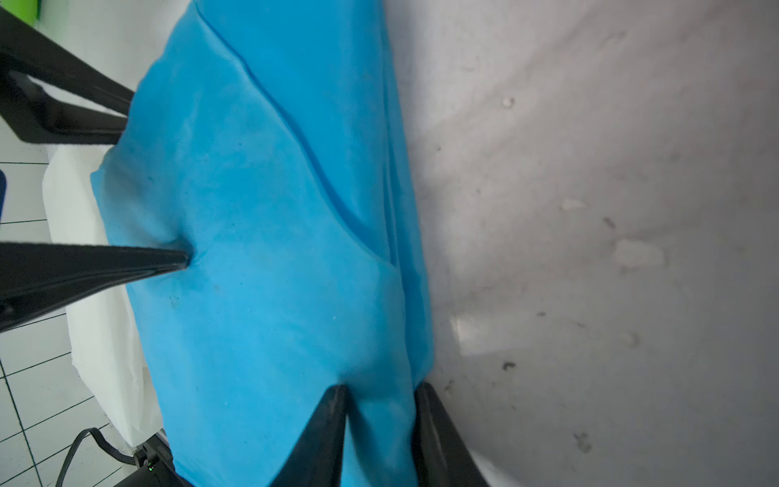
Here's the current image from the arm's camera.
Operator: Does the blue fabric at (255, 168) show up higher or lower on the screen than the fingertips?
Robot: higher
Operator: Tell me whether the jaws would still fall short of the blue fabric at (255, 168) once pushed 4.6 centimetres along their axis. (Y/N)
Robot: N
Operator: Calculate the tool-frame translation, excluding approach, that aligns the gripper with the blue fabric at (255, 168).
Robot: left: 4.4 centimetres and up: 6.7 centimetres
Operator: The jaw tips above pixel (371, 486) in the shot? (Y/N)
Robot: Y
